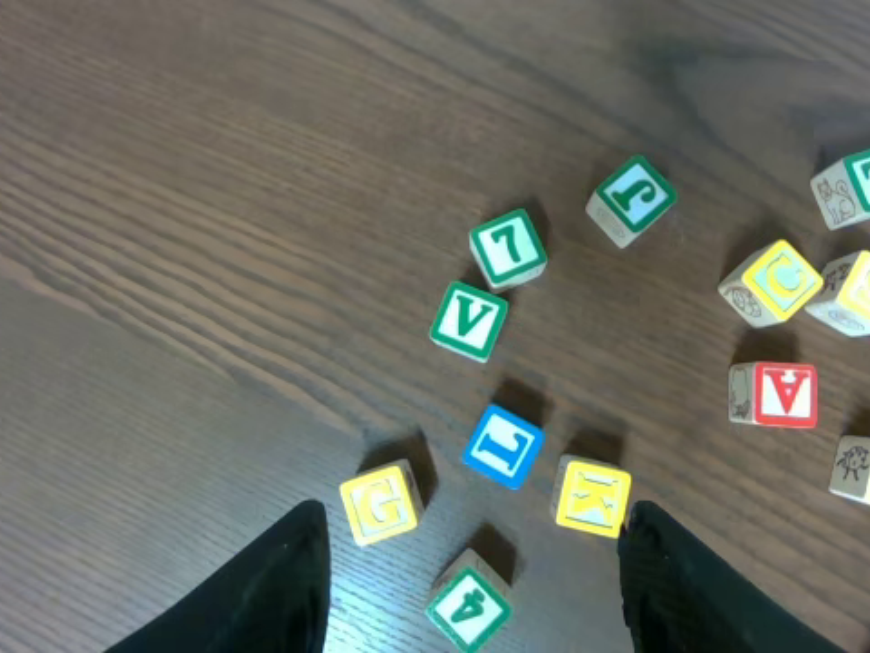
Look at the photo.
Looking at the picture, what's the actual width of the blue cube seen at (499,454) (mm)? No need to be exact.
29 mm
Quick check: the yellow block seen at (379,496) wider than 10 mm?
yes
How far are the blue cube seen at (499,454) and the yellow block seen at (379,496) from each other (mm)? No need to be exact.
59 mm
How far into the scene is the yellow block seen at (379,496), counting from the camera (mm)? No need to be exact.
272 mm
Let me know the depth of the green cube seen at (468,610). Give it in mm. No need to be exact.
265 mm
